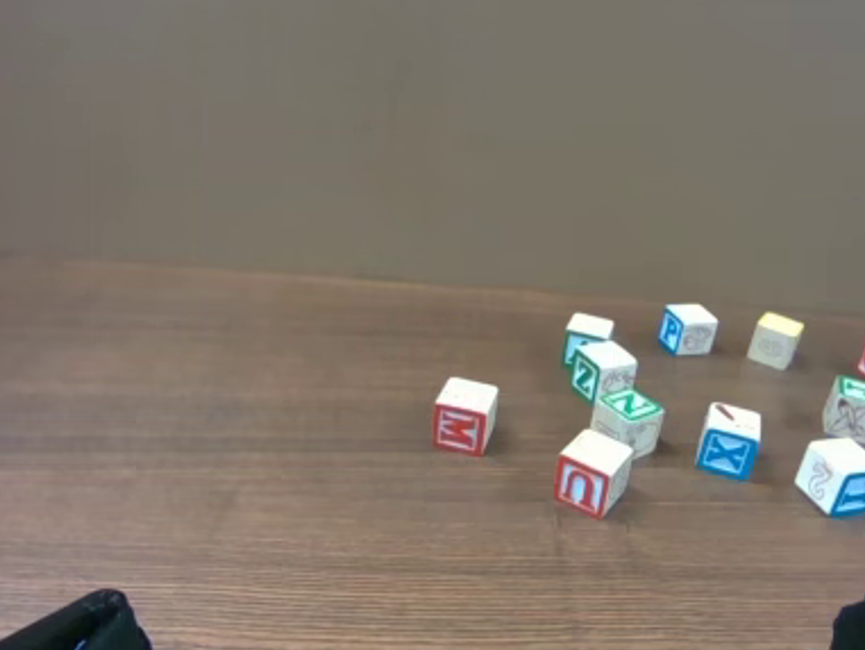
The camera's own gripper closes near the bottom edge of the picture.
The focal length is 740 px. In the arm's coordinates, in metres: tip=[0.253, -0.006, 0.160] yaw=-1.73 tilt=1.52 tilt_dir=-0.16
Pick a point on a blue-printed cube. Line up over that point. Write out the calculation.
Blue-printed cube: at (729, 448)
Spot straight below the gripper: below the image
Error right in the image ≈ 0.149 m
Error up in the image ≈ 0.280 m
Image right, in the arm's axes = (cos(yaw), sin(yaw)) = (cos(-1.73), sin(-1.73)) = (-0.159, -0.987)
Image up, in the arm's axes = (-sin(yaw), cos(yaw)) = (0.987, -0.159)
Move = error right · image right + error up · image up = 0.149 · (-0.159, -0.987) + 0.280 · (0.987, -0.159) = (0.253, -0.192) m
Goal = tip + move = (0.253, -0.006) + (0.253, -0.192) = (0.506, -0.198) m
Distance to move = √(0.253² + (-0.192)²) = 0.318 m
Lined up before moving (within 0.02 m)? 0.318 ≥ 0.02, so no
